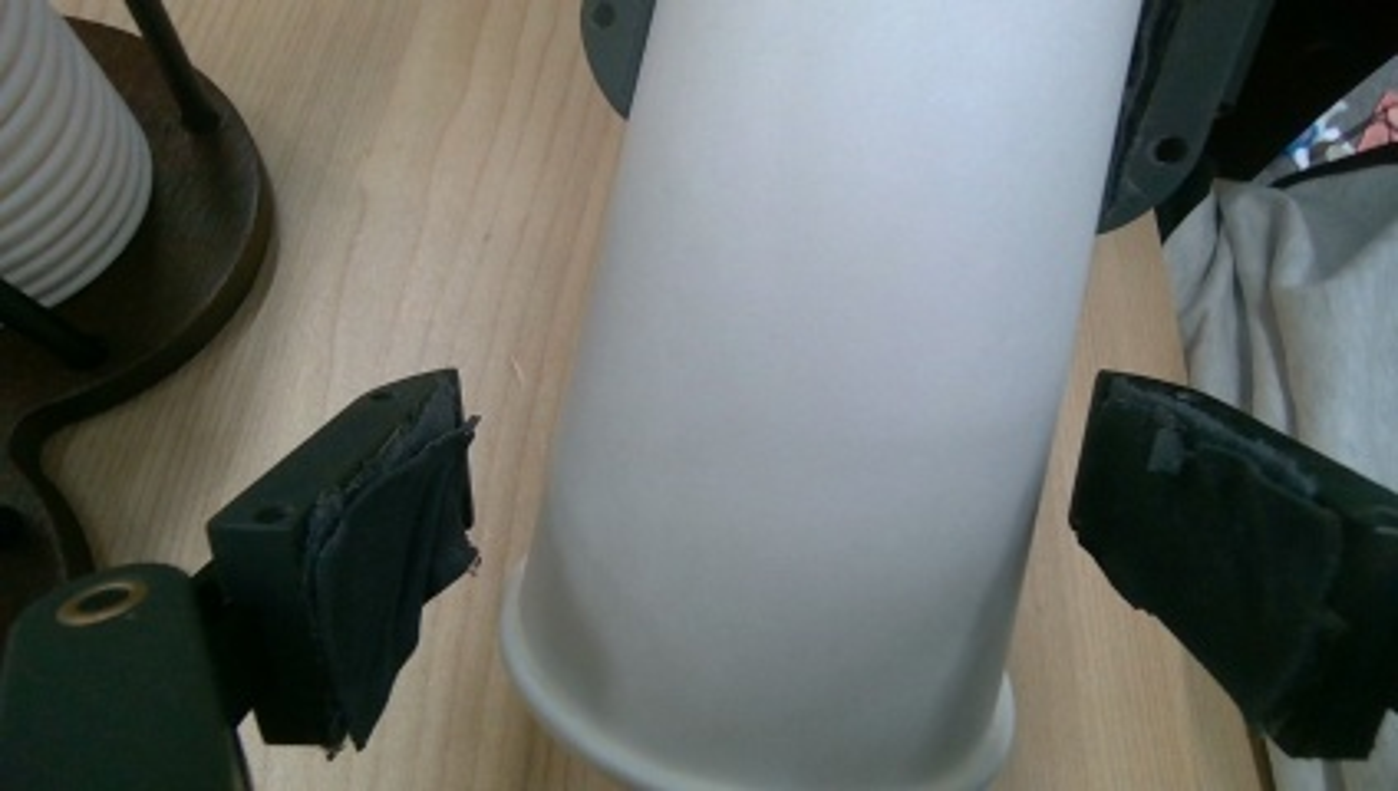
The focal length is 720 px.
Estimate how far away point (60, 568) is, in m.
0.14
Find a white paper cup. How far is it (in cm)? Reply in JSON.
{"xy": [763, 588], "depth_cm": 7.5}
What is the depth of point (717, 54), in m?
0.07
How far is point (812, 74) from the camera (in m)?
0.07
